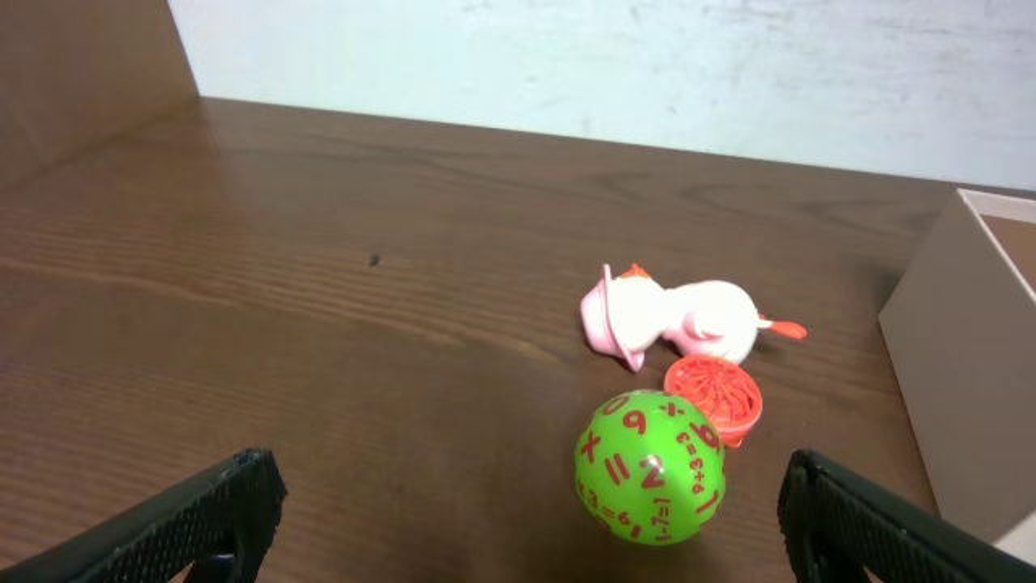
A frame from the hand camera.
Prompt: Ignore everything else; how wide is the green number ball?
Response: approximately 60 millimeters

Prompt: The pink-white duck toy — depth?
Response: approximately 301 millimeters

